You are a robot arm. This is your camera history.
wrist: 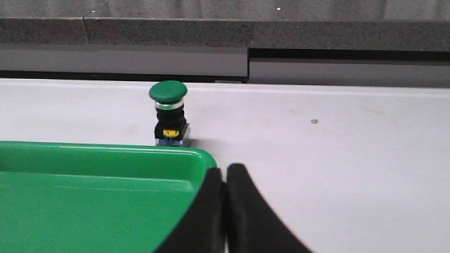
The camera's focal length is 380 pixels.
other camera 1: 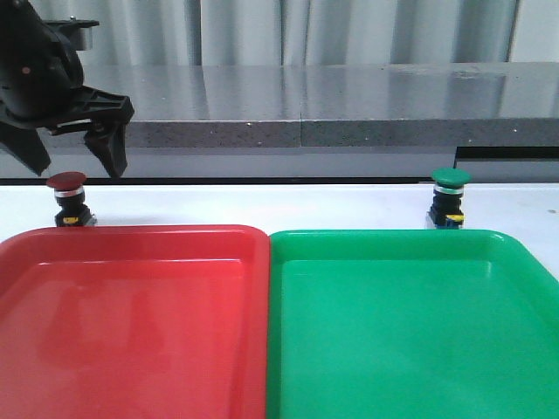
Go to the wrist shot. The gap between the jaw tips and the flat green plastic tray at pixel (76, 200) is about 0.287 m.
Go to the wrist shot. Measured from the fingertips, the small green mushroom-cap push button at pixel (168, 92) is 0.271 m away.
